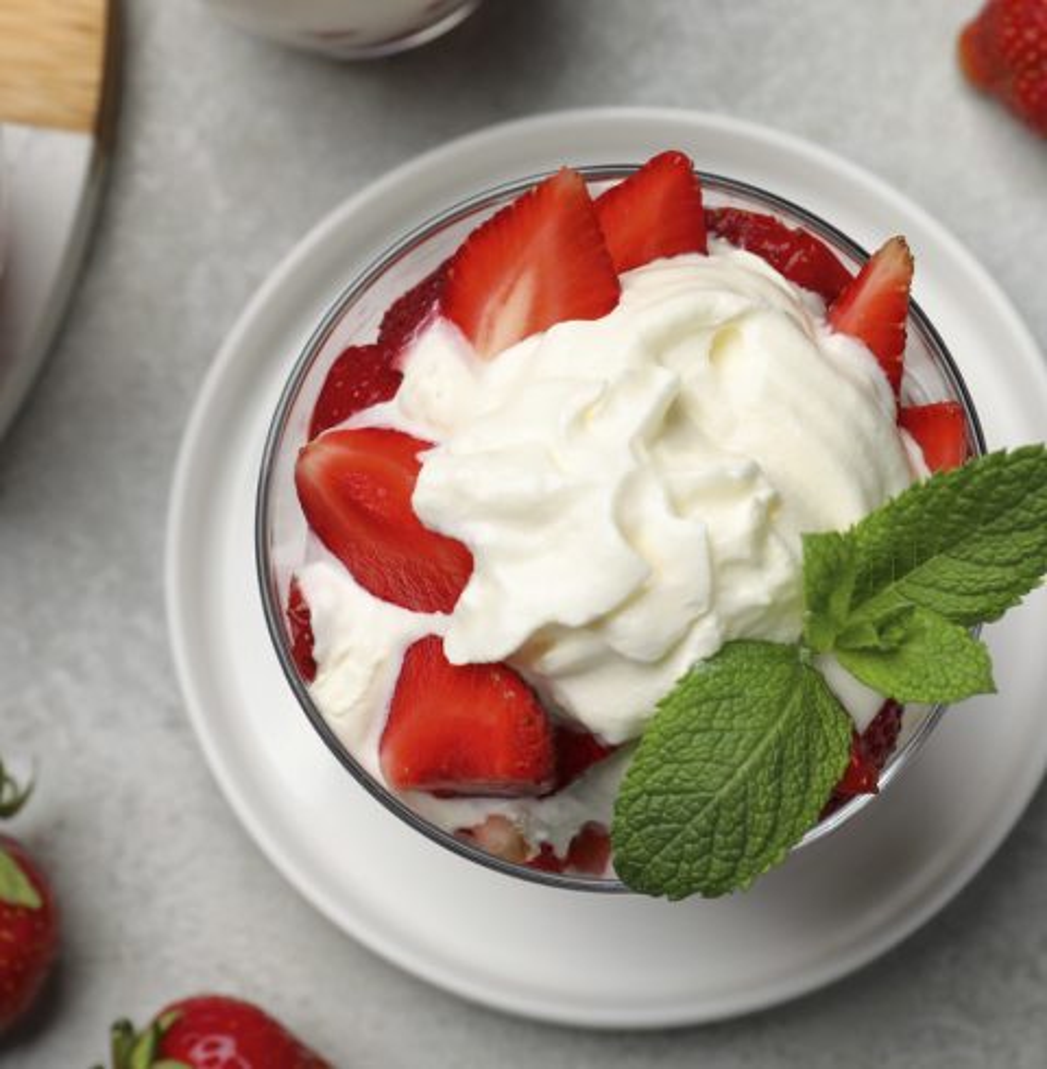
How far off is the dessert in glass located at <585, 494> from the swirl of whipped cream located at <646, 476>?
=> approx. 0.7 centimeters
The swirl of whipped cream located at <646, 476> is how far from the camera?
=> approx. 30.0 centimeters
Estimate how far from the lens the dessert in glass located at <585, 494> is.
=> approx. 30.0 centimeters
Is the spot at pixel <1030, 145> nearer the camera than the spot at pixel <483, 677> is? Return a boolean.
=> false
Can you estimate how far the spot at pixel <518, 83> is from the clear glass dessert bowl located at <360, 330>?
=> approx. 6.1 centimeters
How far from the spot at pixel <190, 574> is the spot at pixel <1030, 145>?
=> approx. 13.9 centimeters
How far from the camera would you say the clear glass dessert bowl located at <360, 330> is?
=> approx. 34.4 centimeters
